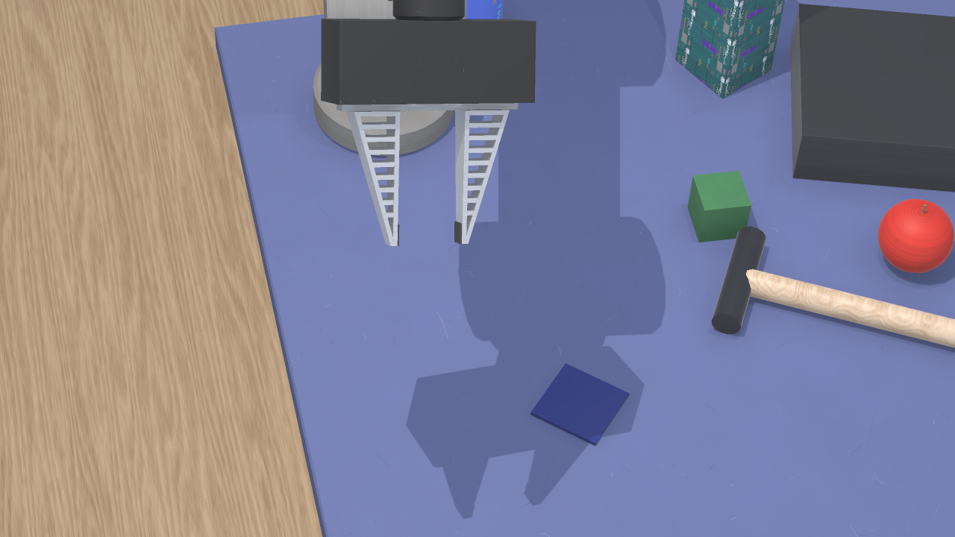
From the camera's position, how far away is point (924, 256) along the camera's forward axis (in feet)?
6.68

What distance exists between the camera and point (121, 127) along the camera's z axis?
3.14 m

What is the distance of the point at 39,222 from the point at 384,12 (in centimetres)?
112.2

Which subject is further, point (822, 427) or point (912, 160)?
point (912, 160)

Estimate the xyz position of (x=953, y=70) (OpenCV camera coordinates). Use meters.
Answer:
(0.457, -0.190, 2.169)

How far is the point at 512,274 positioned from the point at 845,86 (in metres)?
0.38

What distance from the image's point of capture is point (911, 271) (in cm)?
205.7

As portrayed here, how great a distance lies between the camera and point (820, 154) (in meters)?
2.12

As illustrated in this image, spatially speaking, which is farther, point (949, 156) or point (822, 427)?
point (949, 156)

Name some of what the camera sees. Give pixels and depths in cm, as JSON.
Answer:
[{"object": "hammer", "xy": [812, 298], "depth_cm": 202.2}, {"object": "tile", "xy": [580, 404], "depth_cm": 195.6}]

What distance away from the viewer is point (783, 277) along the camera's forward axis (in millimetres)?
2034

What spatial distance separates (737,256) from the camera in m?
2.05

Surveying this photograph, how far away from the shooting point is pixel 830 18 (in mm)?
2210

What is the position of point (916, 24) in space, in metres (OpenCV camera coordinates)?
(0.430, -0.238, 2.209)

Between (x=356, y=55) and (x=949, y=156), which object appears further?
(x=949, y=156)

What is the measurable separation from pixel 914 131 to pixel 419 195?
1.532 feet

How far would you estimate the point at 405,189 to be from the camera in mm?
2118

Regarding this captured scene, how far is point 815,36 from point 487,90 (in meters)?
0.65
